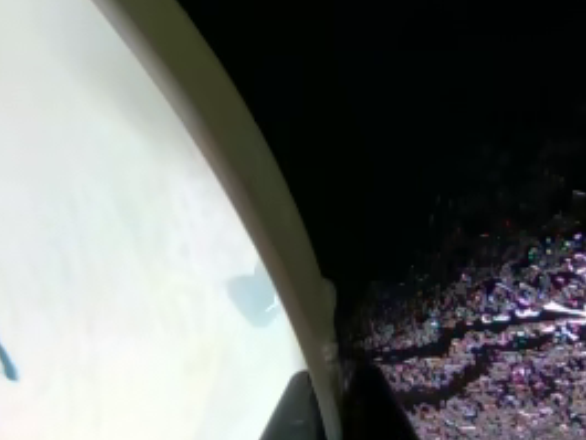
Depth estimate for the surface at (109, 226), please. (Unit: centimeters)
10.1 centimeters.
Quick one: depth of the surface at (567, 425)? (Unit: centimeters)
10.7 centimeters.
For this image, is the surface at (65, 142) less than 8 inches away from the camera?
Yep.
